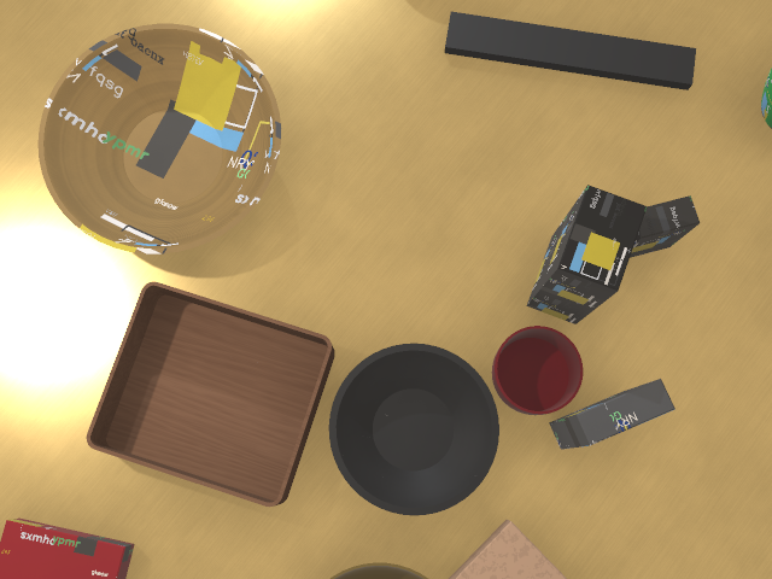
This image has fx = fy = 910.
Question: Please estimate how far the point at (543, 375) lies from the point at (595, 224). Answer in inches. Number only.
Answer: 5.3

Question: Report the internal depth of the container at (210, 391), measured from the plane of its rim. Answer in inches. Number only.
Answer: 1.3

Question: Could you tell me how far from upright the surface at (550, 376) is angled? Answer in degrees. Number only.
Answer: 90

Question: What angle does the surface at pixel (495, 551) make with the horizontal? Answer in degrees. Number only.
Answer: 1

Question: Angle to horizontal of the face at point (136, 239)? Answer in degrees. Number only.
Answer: 47

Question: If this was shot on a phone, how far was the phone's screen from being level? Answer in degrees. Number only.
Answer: 11

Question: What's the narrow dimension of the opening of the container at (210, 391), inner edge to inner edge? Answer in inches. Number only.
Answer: 4.1

